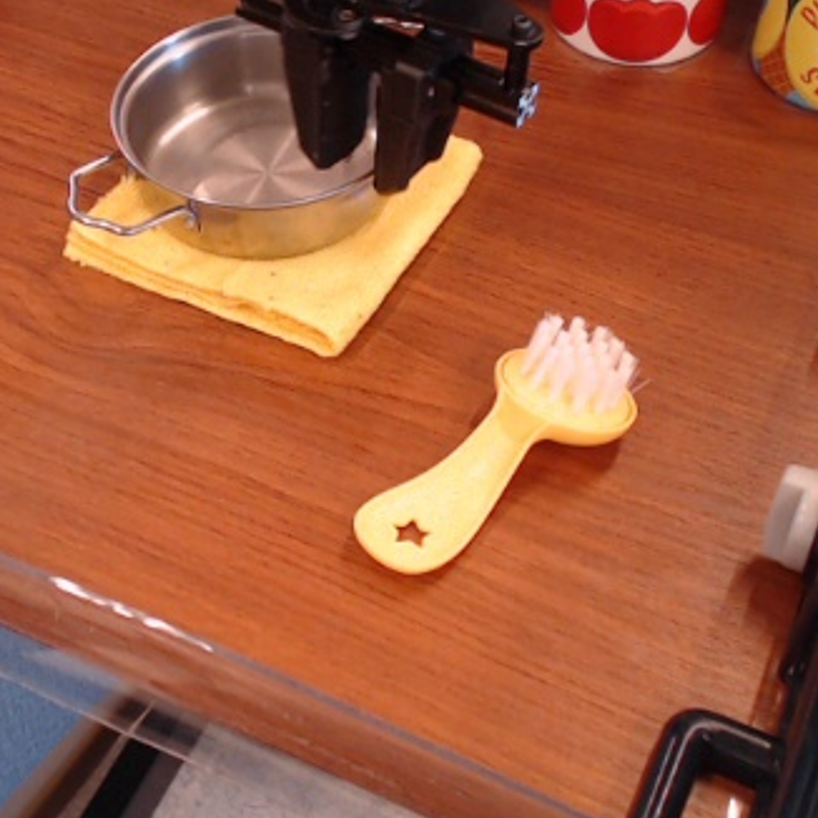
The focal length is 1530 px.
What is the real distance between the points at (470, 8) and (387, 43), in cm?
3.0
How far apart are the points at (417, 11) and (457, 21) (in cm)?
1.2
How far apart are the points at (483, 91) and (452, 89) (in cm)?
1.0
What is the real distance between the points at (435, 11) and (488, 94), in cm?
2.8
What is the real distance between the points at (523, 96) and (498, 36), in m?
0.021
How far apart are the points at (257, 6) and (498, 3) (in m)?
0.080
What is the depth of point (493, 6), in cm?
42.4
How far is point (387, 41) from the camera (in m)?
0.443
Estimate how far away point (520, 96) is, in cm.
42.5
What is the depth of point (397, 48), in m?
0.441
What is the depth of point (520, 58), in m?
0.420
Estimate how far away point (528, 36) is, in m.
0.412
